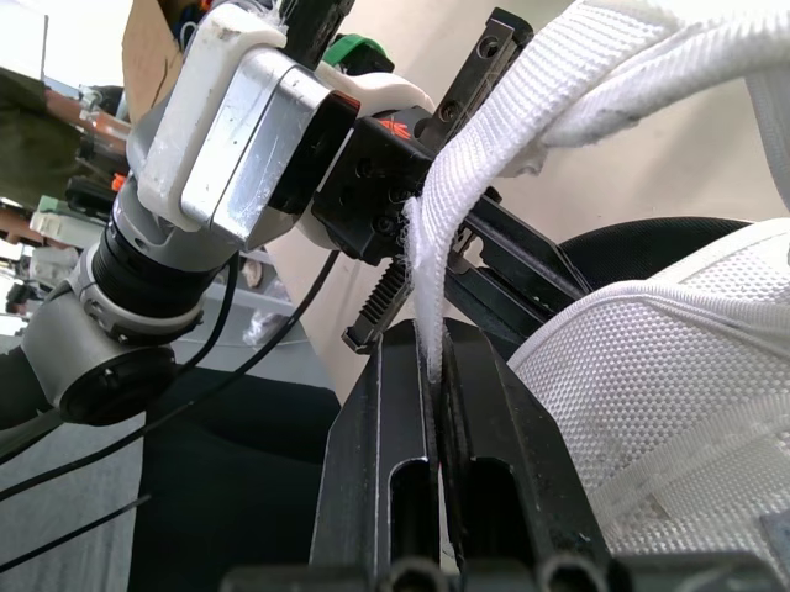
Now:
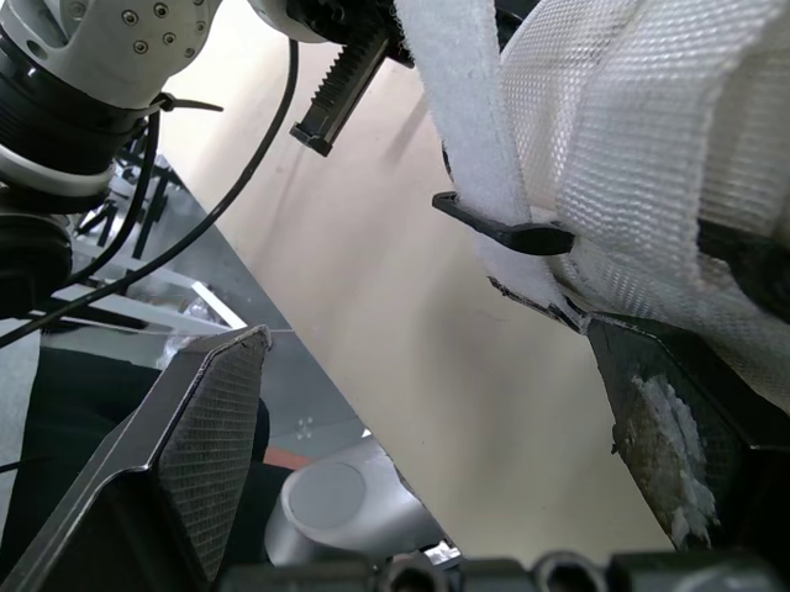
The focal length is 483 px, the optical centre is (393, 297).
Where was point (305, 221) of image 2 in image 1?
hidden
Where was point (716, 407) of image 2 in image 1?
on the gripper
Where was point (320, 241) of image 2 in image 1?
hidden
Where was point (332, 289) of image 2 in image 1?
hidden
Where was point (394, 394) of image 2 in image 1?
hidden
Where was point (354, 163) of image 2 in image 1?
hidden
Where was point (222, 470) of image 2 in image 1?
on the gripper
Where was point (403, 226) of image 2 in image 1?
hidden
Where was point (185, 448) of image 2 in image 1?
on the gripper
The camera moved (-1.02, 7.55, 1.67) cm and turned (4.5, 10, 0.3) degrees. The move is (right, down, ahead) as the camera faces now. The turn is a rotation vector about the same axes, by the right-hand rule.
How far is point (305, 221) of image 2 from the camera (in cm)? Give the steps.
Same point in image 1: hidden, so can't triangulate
Depth by eye: about 24.8 cm
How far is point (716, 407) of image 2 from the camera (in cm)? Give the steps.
Same point in image 1: it moves with the camera, so can't triangulate
Depth by eye: about 6.0 cm
